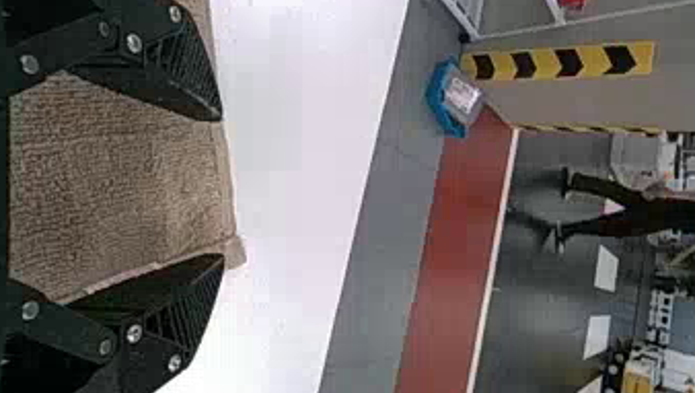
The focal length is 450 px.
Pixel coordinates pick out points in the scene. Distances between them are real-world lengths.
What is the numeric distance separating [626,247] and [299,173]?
8799 mm

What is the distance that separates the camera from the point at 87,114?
18.3 cm

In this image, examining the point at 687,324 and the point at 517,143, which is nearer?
the point at 517,143

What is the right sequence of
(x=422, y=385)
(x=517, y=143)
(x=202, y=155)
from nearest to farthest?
(x=202, y=155) < (x=422, y=385) < (x=517, y=143)

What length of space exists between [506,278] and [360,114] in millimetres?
2951

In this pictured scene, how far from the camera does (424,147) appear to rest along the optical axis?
194.0 centimetres

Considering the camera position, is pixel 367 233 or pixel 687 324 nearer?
pixel 367 233

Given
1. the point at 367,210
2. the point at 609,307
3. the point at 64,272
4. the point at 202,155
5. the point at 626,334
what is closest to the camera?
the point at 64,272

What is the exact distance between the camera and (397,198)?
182.0 cm

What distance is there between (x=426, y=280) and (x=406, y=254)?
262mm

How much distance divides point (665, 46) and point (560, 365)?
3857 millimetres

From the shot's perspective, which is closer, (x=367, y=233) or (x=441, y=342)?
(x=367, y=233)

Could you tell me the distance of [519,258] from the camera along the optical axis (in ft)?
10.21

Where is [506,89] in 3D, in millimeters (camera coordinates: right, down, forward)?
(786, -527, 2129)

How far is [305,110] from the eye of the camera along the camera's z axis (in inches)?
10.39

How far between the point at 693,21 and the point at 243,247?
6.197ft

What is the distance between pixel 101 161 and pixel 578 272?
5.28 metres

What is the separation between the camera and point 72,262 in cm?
18.5

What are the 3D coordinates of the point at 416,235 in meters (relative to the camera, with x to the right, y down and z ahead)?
(0.306, 0.171, 1.952)

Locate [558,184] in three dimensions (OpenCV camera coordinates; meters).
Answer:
(1.825, -0.106, 3.720)

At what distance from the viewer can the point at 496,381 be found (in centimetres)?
300.3

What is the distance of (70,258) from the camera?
18.5 cm

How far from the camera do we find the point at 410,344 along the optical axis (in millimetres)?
2029
